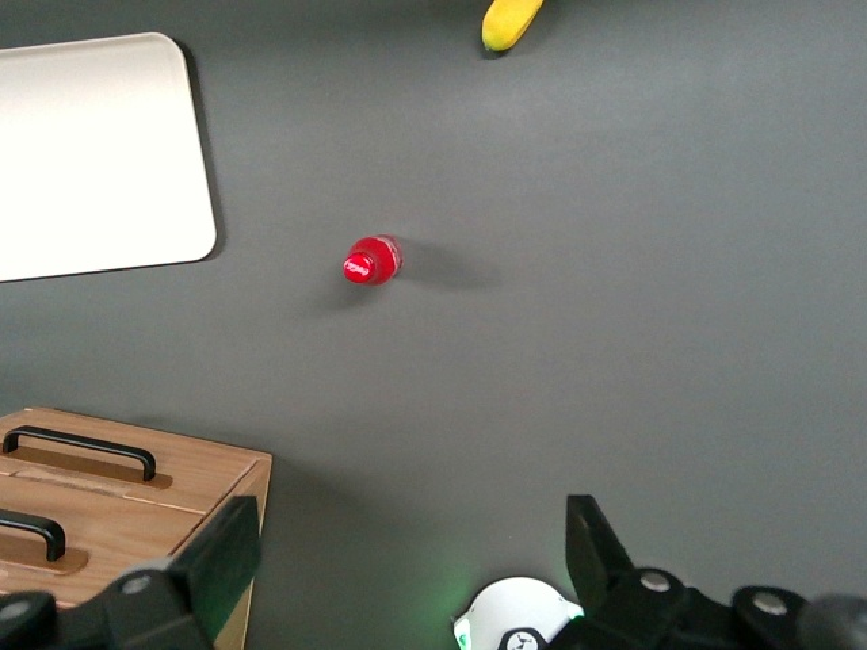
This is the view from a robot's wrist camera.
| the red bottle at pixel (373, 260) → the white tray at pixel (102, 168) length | 0.387 m |
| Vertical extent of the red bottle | 0.157 m |
